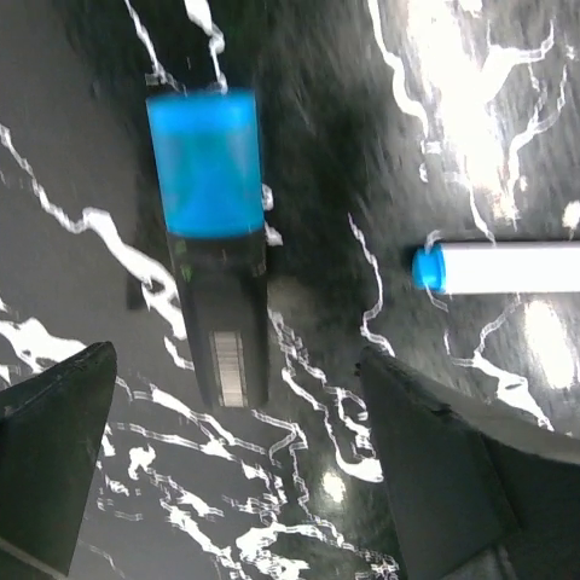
Is the blue cap at (429, 274) left of the robot's gripper in this frame?
=> no
in this photo, which way does the blue-capped marker at (203, 132) have to slide to end up at the blue cap at (429, 274): right or left?
=> right
Assuming the blue cap at (429, 274) stays put, should the blue-capped marker at (203, 132) be carried down or up in the picture to reach it?
=> down
